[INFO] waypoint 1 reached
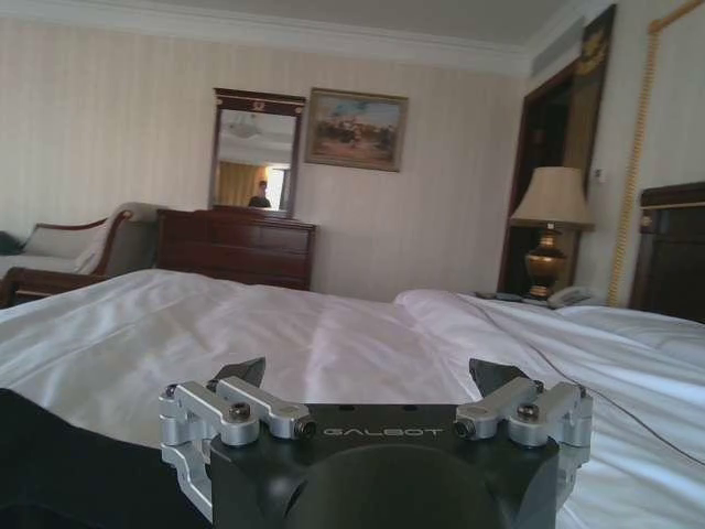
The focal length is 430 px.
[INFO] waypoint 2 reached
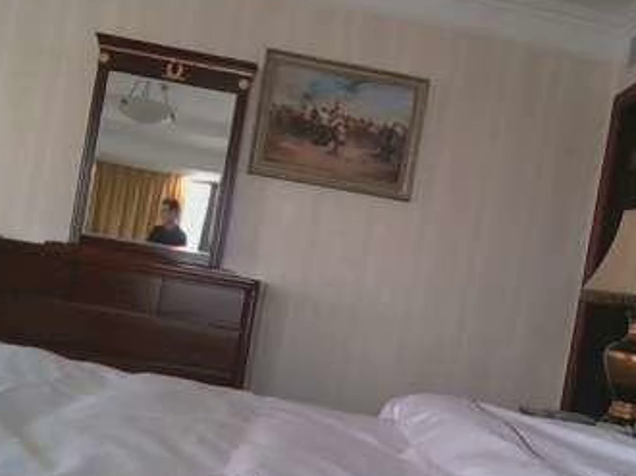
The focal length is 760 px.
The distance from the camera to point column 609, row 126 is 3.79 m.
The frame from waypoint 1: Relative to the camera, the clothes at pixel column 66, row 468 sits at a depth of 0.35 m.
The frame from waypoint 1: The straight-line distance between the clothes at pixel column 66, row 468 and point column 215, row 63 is 3.78 m.
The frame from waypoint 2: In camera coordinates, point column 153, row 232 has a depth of 3.71 m.
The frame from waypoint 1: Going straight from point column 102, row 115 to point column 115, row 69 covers 0.38 m.
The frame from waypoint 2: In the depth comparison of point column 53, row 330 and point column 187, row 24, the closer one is point column 53, row 330.
